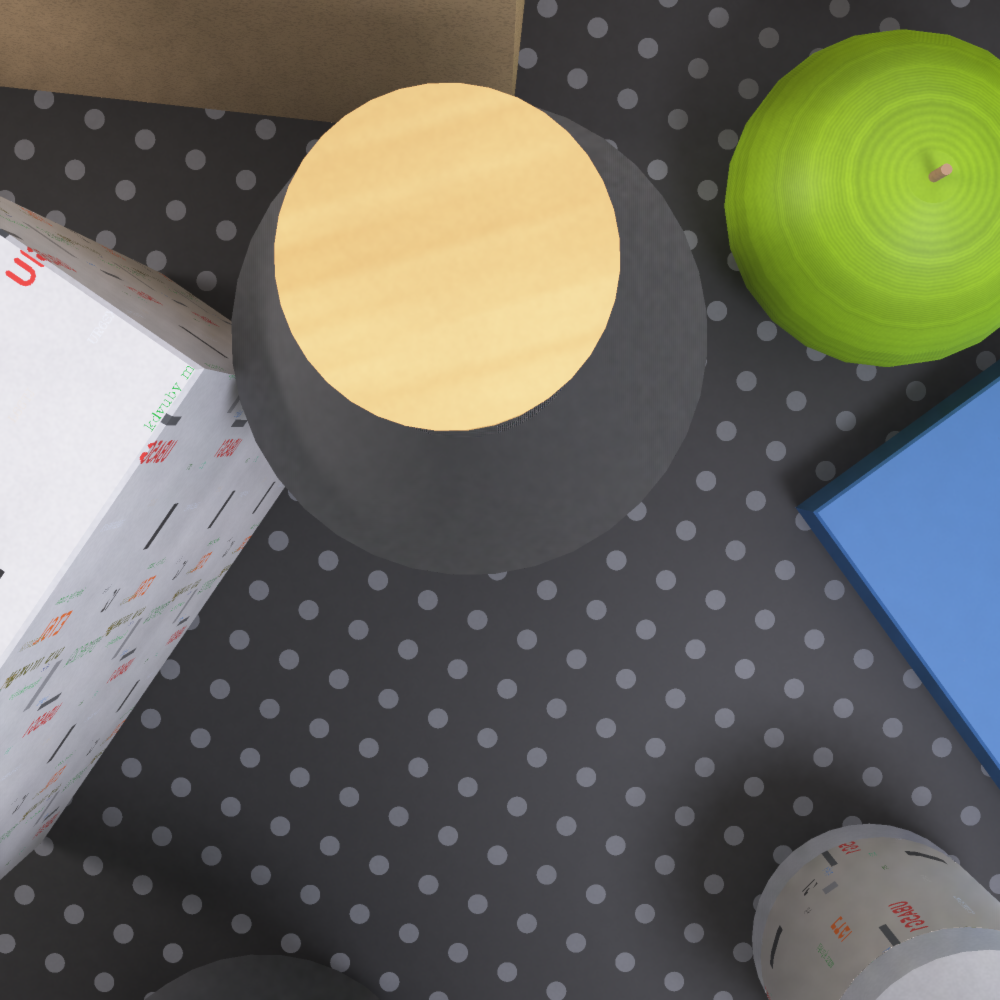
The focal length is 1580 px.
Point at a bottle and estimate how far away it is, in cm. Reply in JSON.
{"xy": [468, 325], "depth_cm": 13.7}
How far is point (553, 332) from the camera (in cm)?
13.7
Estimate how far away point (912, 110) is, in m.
0.361
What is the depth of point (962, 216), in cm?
36.1
